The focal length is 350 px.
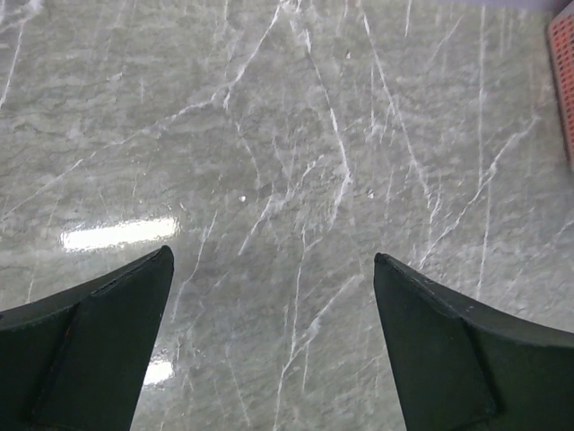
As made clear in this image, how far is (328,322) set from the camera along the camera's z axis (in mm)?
444

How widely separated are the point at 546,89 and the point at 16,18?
2.555ft

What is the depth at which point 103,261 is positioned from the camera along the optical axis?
0.37 m

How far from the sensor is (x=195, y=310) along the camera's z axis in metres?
0.39

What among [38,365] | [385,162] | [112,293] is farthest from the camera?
[385,162]

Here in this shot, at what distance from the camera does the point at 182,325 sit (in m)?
0.39

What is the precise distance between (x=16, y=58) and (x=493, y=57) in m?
0.67

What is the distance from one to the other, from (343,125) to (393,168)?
9.5 cm

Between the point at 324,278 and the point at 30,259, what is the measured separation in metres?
0.32

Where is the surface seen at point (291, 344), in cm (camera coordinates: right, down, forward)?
(0.8, 15.4, 42.7)

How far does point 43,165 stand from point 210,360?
0.27 metres

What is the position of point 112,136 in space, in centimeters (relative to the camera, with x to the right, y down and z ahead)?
(-18.9, -8.8, 38.0)

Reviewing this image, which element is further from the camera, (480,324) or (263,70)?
(263,70)

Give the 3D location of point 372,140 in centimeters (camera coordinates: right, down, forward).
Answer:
(12.1, -10.7, 48.6)

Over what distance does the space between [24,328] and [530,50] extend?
78.4 centimetres

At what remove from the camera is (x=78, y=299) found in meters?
0.09

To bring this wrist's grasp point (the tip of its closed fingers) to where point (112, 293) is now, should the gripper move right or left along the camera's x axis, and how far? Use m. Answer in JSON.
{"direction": "left", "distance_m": 0.043}

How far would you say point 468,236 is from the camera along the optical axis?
0.53 meters

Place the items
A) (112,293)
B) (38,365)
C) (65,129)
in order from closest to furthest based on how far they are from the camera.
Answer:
(38,365)
(112,293)
(65,129)

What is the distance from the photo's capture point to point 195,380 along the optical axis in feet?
1.27

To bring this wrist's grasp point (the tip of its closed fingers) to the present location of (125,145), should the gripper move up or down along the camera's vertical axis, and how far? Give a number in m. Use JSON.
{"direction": "up", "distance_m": 0.098}

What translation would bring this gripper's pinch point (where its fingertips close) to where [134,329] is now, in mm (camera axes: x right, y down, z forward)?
(-43, 19, -36)

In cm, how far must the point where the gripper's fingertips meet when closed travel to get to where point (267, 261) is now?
27.8

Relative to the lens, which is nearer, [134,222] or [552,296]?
[134,222]

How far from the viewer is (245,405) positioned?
40.3cm

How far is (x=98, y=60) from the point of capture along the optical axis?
1.251 ft

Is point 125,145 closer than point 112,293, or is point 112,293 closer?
point 112,293
